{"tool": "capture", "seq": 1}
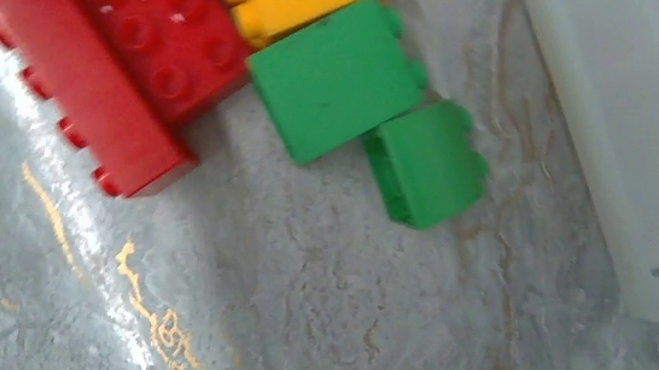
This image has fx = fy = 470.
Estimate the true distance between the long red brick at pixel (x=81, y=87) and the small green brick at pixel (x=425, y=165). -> 3.7 in
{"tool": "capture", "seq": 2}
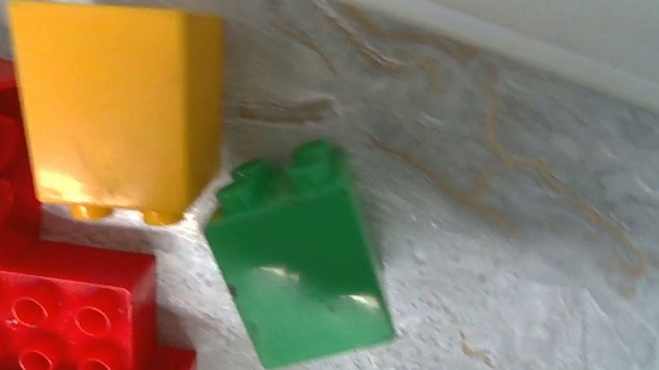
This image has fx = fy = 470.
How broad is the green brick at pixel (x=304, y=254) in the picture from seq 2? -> 1.3 in
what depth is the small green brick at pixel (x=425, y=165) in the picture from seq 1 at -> 5.1 in
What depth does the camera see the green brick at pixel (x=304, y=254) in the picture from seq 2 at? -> 3.8 in
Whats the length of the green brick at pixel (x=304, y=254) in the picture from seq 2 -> 1.9 in
